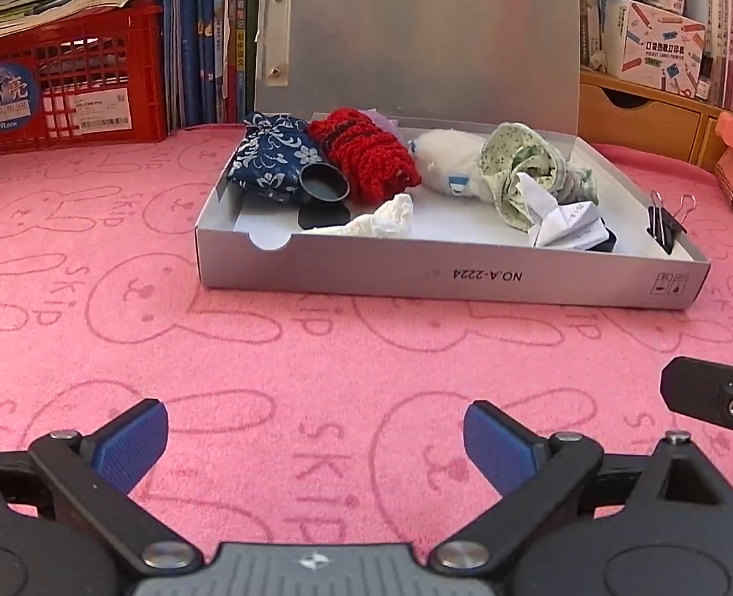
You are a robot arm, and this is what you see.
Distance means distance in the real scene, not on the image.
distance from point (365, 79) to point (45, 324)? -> Roughly 34.7 cm
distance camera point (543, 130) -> Roughly 44.8 cm
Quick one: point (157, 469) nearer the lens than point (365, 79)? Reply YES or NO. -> YES
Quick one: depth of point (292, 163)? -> Roughly 31.8 cm
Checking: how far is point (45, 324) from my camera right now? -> Roughly 21.4 cm
